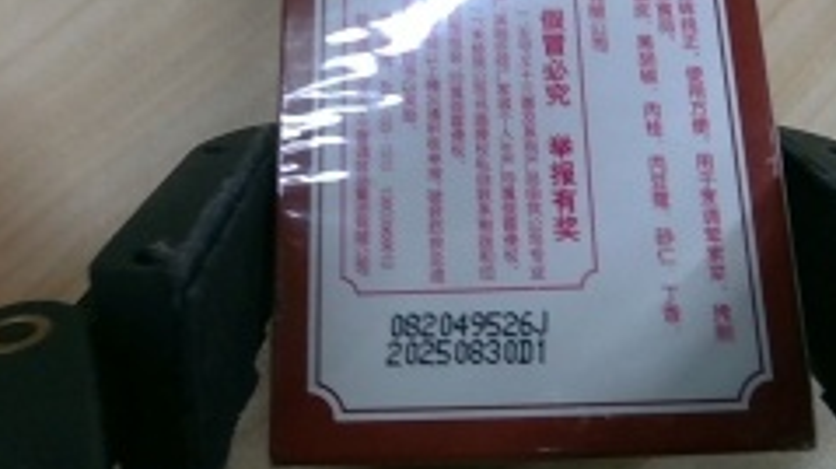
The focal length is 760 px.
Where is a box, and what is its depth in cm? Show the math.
Location: (536, 285)
Opposite edges: (285, 87), (764, 87)
Apparent span = 764 - 285 = 479 px
Physical span ≈ 5.2 cm
Depth = focal length * physical span / apparent span = 760 * 5.2 / 479 = 8.3 cm
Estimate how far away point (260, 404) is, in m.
0.10
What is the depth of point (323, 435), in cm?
7.5
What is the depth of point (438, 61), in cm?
8.4
